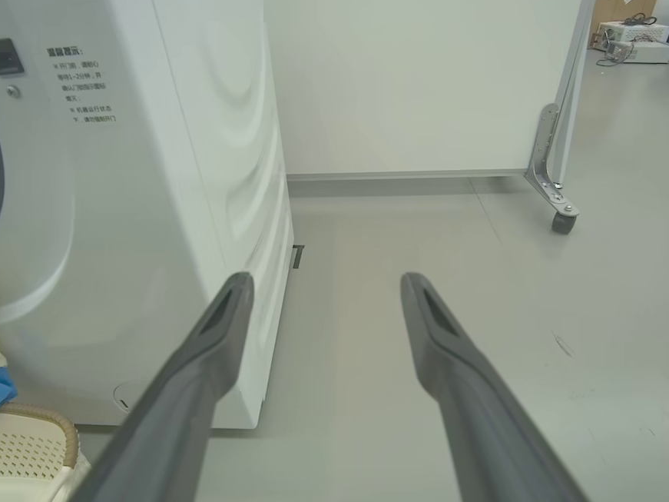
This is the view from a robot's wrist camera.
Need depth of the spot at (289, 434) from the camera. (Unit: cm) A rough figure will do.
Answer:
48 cm.
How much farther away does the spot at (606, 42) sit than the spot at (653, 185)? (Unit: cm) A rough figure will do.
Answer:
243 cm.
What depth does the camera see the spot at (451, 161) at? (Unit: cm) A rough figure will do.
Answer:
94 cm.
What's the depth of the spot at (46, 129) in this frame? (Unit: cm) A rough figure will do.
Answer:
25 cm.
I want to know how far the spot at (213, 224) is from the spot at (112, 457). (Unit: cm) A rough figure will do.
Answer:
30 cm.
